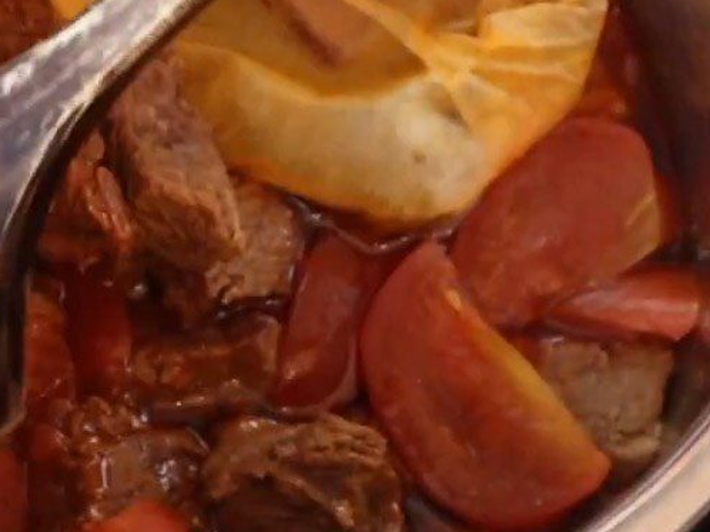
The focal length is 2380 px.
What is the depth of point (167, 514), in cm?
44.1
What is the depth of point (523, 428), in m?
0.450
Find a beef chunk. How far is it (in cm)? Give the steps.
Location: (174, 174)
Endpoints: (140, 73), (207, 268)
Apparent size = √((207 − 140)² + (268 − 73)²) = 206 px
Physical size ≈ 3.9 cm
Distance from the camera = focal length × physical size / apparent size = 2380 × 3.9 / 206 = 45.1 cm
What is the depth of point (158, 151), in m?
0.449
